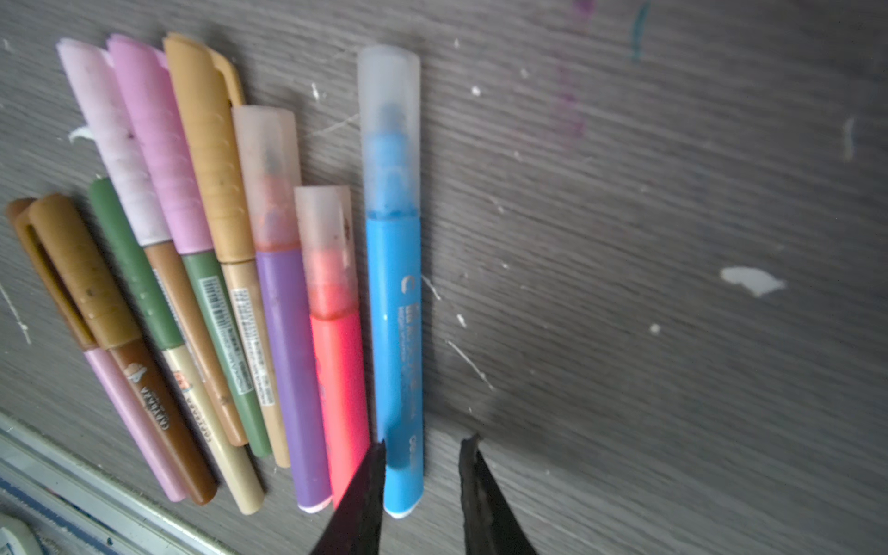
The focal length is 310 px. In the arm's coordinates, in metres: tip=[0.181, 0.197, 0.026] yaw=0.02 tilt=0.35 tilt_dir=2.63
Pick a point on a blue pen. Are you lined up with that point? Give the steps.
Blue pen: at (394, 313)
Where the gripper would land: (437, 420)
Error right in the image ≈ -0.009 m
Error up in the image ≈ 0.043 m
Image right, in the arm's axes = (cos(yaw), sin(yaw)) = (cos(0.02), sin(0.02)) = (1.000, 0.020)
Image up, in the arm's axes = (-sin(yaw), cos(yaw)) = (-0.020, 1.000)
Move = error right × image right + error up × image up = -0.009 × (1.000, 0.020) + 0.043 × (-0.020, 1.000) = (-0.010, 0.043) m
Target = tip + move = (0.181, 0.197) + (-0.010, 0.043) = (0.171, 0.240) m
Length of the move = √((-0.010)² + 0.043²) = 0.044 m
Lined up (within 0.02 m)? 0.044 ≥ 0.02, so no
